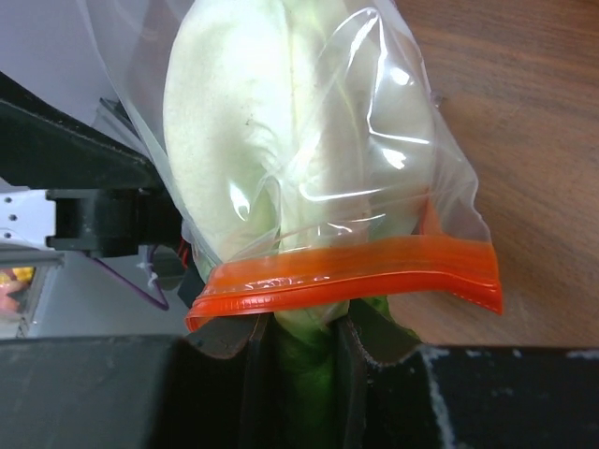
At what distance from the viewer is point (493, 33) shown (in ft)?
0.93

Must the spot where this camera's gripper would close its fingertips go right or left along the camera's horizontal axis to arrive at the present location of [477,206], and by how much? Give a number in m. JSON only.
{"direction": "right", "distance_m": 0.136}

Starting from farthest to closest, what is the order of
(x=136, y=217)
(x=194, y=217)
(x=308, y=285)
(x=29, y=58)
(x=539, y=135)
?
(x=29, y=58)
(x=136, y=217)
(x=539, y=135)
(x=194, y=217)
(x=308, y=285)

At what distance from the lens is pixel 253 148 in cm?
10.1

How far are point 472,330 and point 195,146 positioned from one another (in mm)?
267

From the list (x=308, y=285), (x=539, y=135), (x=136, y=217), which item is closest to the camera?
(x=308, y=285)

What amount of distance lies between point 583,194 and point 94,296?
0.69 meters

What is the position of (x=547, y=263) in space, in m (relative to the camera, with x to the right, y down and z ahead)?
(0.173, 0.024, 0.262)

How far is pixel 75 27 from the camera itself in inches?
20.78

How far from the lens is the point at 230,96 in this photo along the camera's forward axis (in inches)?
3.99

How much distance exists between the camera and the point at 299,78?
93 millimetres

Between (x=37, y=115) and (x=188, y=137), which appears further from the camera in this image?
(x=37, y=115)

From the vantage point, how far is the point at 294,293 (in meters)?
0.09

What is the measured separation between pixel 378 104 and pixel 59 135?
0.11 meters

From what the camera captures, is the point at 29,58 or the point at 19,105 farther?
the point at 29,58

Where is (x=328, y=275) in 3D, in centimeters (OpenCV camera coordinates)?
(0.5, 1.1, 9.0)

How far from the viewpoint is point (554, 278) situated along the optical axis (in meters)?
0.26

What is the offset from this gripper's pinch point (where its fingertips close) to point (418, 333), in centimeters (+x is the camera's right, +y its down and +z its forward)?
(9.7, 7.1, 16.5)

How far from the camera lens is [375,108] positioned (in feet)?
0.34

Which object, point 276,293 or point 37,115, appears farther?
point 37,115

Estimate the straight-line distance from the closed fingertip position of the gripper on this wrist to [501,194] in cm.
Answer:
20.4

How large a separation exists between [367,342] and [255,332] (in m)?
0.03

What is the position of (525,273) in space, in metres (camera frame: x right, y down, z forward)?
(0.162, 0.032, 0.270)

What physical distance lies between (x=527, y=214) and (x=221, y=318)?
258mm

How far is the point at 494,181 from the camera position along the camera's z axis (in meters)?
0.28

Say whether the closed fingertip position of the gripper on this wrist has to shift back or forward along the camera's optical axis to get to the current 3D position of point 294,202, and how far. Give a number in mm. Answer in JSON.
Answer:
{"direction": "back", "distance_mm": 53}

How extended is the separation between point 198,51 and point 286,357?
3.45 inches
